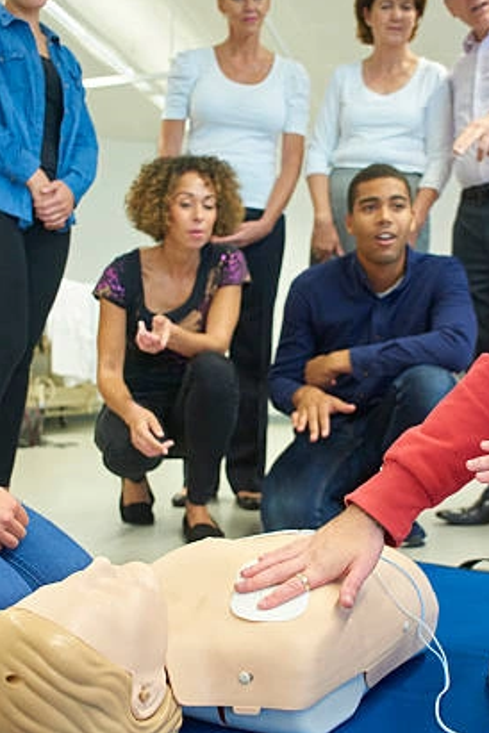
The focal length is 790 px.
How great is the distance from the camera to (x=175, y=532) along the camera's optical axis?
7.08 ft

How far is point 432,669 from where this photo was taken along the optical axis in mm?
1124

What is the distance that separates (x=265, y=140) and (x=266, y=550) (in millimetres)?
1649

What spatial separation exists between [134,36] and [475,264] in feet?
12.5

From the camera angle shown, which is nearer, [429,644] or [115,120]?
[429,644]

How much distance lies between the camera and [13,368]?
5.95ft

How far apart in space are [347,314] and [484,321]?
0.46 m

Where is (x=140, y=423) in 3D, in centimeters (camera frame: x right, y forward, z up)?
(-24, 186, -13)

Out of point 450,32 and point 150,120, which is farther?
point 150,120

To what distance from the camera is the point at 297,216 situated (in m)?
7.60

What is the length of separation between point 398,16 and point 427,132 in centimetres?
34

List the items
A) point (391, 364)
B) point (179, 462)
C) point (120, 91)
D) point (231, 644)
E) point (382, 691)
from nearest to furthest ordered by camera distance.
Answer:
point (231, 644) → point (382, 691) → point (391, 364) → point (179, 462) → point (120, 91)

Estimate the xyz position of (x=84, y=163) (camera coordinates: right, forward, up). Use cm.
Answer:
(-41, 204, 52)

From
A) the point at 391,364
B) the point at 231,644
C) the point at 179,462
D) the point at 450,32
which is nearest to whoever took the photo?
the point at 231,644

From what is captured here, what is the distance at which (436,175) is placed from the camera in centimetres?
235

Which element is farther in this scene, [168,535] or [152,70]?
[152,70]

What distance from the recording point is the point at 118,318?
210cm

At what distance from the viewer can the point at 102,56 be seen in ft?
18.1

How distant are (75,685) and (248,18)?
209cm

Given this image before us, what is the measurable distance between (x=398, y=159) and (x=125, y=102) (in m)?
4.52

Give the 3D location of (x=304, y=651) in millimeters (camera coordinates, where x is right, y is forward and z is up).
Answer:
(66, 869, -315)

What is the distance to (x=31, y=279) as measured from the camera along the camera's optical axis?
6.29ft

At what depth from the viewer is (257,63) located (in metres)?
2.45
